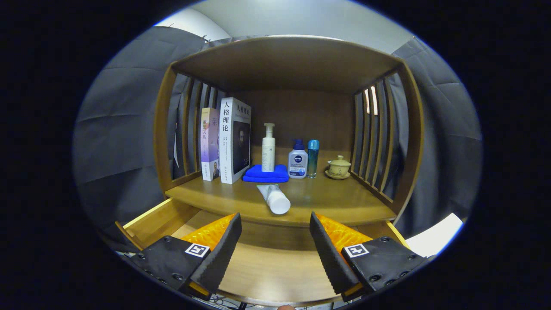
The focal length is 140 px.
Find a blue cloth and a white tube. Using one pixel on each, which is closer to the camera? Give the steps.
Blue cloth: at (278, 177), depth ≈ 40.2 cm
White tube: at (278, 203), depth ≈ 22.8 cm
Comparison: 22.8 < 40.2
Answer: white tube
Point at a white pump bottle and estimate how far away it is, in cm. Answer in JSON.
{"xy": [268, 141], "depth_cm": 44.3}
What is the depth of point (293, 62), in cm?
27.3
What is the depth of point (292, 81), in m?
0.408
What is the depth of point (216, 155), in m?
0.400
